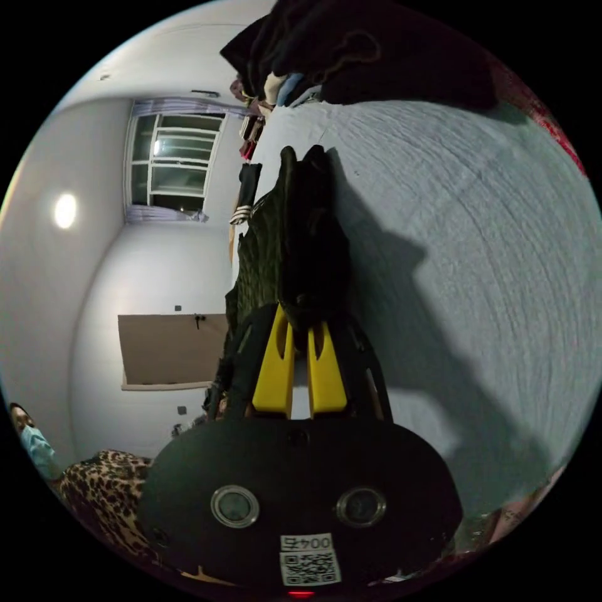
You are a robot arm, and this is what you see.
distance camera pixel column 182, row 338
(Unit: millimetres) Close to 1855 millimetres.
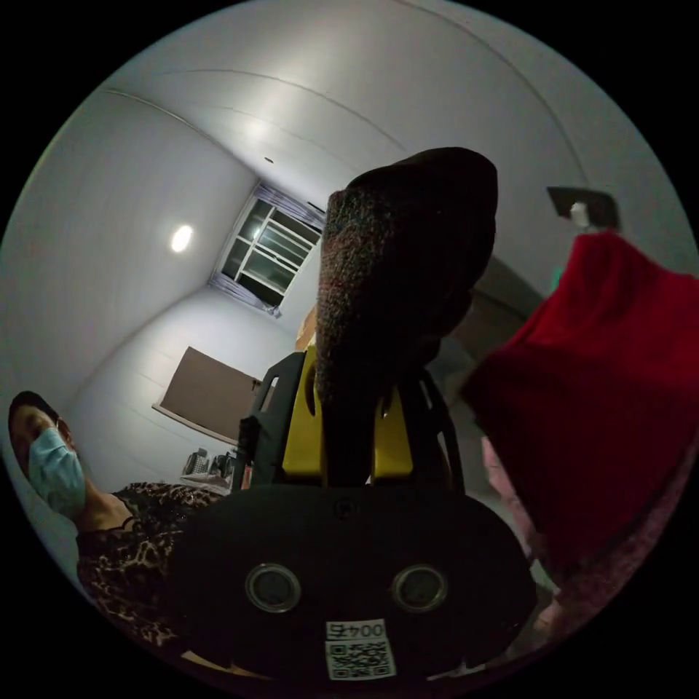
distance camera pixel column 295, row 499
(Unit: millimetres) Close to 46 millimetres.
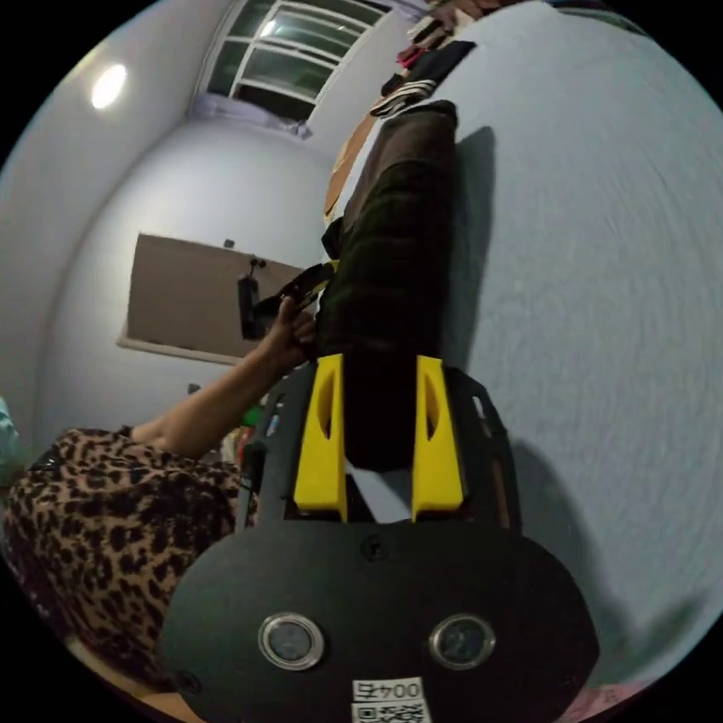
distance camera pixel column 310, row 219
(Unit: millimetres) Close to 2640 millimetres.
